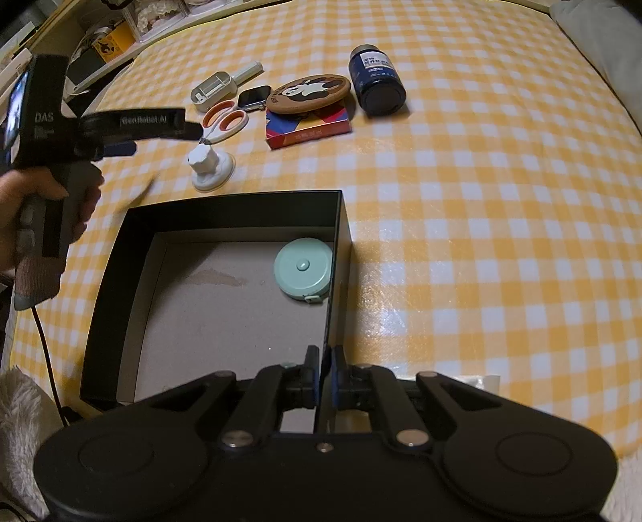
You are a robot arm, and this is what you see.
larger camera distance the spot at 316,512 or the box near 201,209: box near 201,209
Distance (the mint tape measure near 303,268, the box near 201,209) (cm): 9.8
distance the spot at 316,512 to the spot at 237,173 (cm): 31.7
front-most of the spot at 140,376, the spot at 397,111: spot at 140,376
